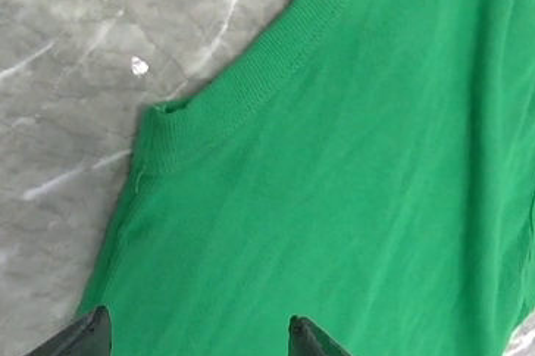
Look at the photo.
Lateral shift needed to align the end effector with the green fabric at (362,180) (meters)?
0.077 m right
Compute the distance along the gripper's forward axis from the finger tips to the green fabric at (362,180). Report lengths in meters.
0.140 m
